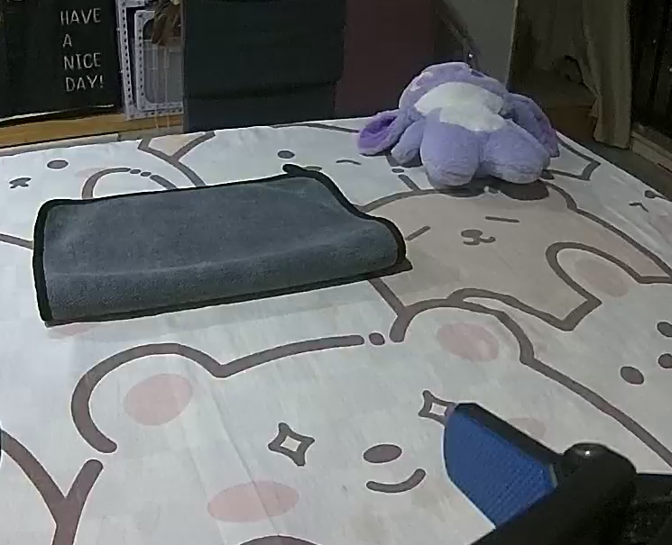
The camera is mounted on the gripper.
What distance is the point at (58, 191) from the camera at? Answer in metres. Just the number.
0.65
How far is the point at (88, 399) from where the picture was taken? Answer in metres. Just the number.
0.41
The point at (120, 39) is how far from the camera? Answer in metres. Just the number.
2.09
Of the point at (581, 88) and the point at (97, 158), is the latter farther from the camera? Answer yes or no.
no
